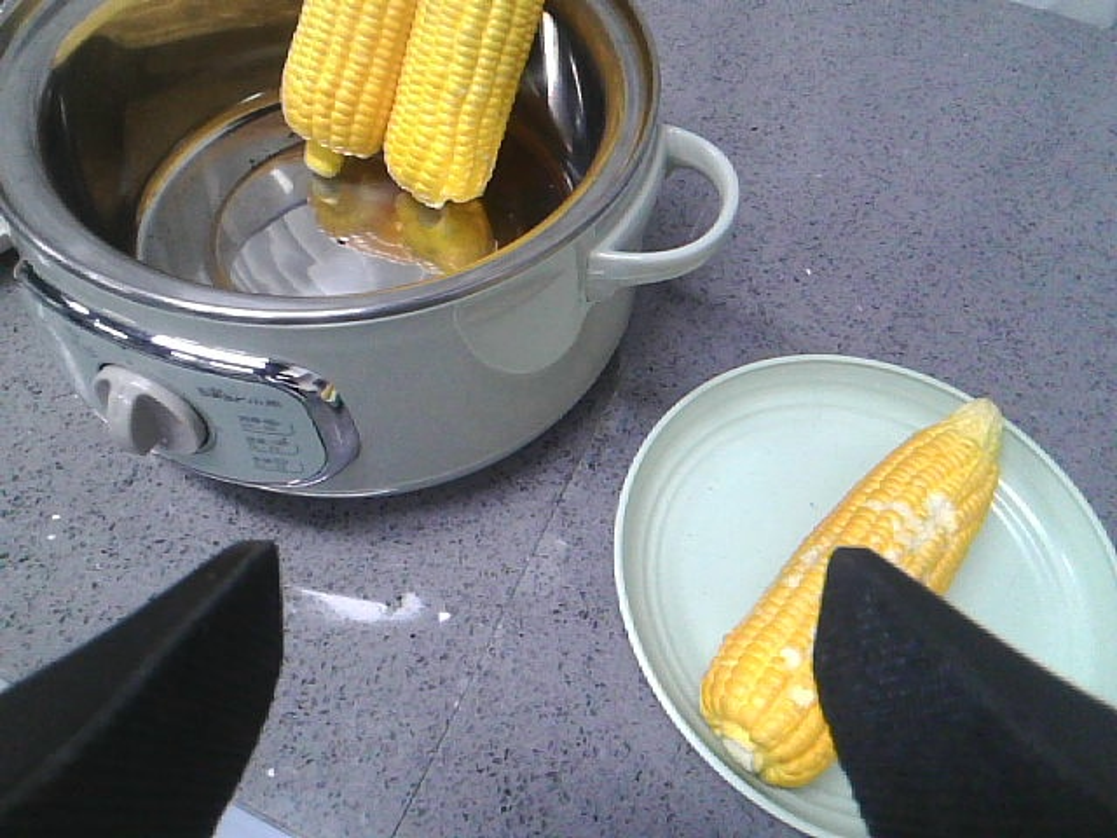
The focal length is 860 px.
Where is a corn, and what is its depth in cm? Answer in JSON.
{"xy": [472, 44], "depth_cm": 33.5}
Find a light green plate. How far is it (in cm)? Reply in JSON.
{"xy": [742, 467], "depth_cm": 37.6}
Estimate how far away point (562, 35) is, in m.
0.36
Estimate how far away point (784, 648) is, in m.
0.29
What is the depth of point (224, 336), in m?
0.26
